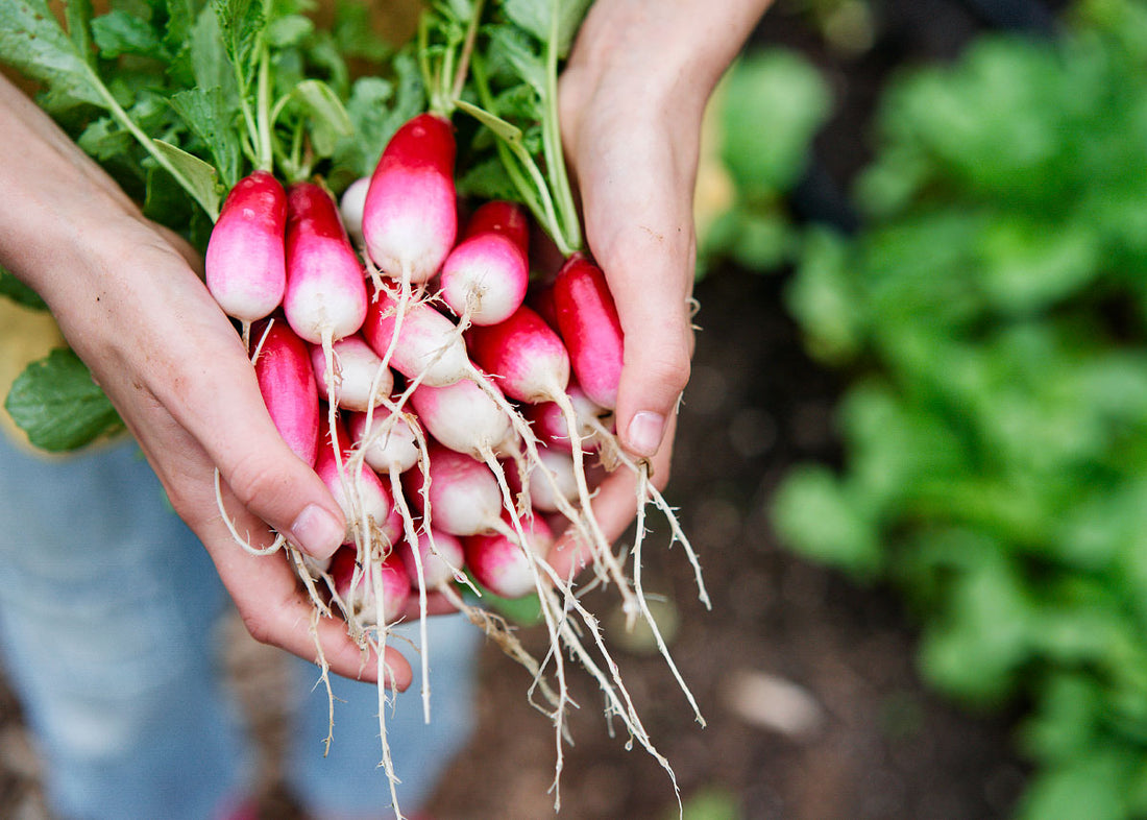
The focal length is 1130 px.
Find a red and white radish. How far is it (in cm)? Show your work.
Location: (413, 200)
Opposite edges: (400, 280), (425, 114)
Apparent size = sqrt((425 - 400)**2 + (280 - 114)**2) = 168 px
Physical size ~ 4.2 cm
Distance = focal length * physical size / apparent size = 1130 * 4.2 / 168 = 28.2 cm
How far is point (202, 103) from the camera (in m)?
0.28
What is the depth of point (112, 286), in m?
0.25
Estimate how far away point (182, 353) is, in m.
0.25
